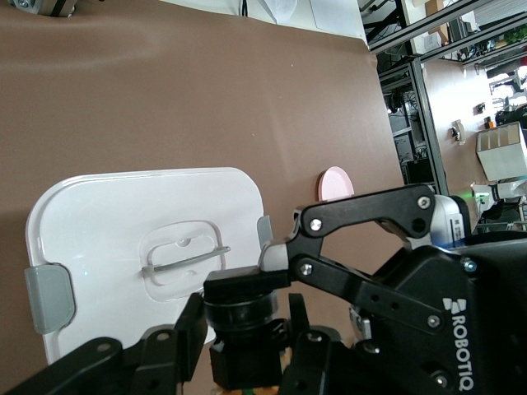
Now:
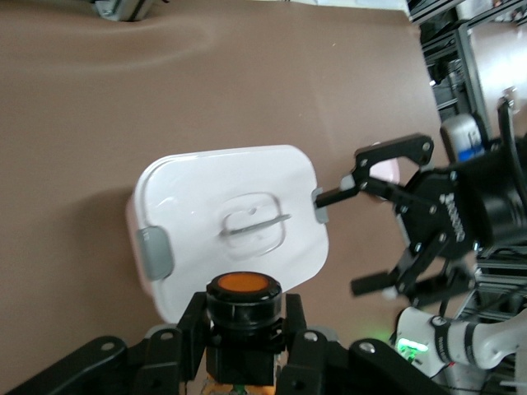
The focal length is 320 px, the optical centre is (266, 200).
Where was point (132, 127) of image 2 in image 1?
[49, 138]
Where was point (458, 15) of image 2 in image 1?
[412, 49]
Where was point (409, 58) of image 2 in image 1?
[367, 85]
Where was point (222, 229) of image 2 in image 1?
[145, 264]
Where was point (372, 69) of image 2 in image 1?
[330, 93]
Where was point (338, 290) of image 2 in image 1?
hidden
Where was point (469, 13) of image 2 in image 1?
[422, 49]
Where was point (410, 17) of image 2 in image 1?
[368, 46]
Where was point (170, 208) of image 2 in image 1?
[75, 240]
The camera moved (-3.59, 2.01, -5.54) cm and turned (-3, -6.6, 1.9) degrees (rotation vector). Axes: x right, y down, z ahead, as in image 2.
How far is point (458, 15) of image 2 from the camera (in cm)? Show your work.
Same point in image 1: (412, 49)
Lens distortion: small
Corrected for the turn = (412, 49) rotated by (3, 6.6, -1.9) degrees = (458, 12)
Disparity in y = 12 - 15 = -3 px, too small to triangulate
Estimated depth: about 160.4 cm
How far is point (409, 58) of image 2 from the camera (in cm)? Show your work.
Same point in image 1: (367, 85)
Lens distortion: small
Corrected for the turn = (367, 85) rotated by (3, 6.6, -1.9) degrees = (407, 56)
Disparity in x = 407 - 409 = -2 px, too small to triangulate
Estimated depth: about 122.6 cm
